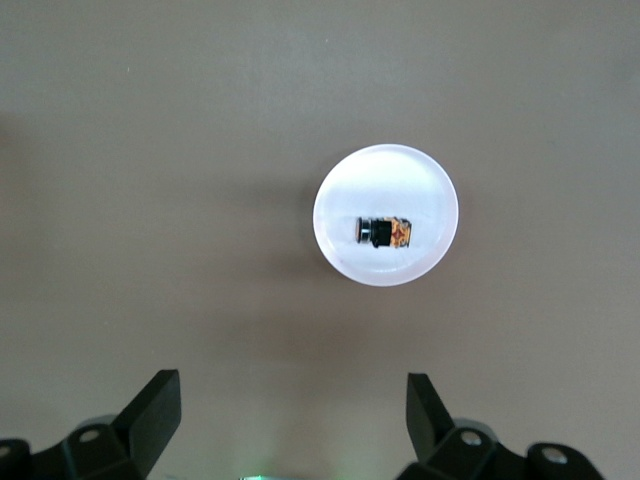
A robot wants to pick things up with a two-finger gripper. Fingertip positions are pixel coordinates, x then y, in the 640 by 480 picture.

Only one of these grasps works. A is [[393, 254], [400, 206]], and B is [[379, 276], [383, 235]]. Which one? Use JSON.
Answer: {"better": "A", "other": "finger_hits_object"}

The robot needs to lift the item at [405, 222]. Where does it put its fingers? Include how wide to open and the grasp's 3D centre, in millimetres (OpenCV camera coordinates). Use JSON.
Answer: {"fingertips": [[379, 251], [384, 208]], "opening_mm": 58, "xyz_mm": [78, -15, 511]}

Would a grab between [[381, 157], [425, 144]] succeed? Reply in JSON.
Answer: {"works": false, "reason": "slips"}

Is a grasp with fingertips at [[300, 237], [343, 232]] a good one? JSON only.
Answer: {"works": true}

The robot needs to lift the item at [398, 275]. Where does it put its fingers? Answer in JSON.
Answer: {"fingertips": [[434, 198], [460, 197]]}

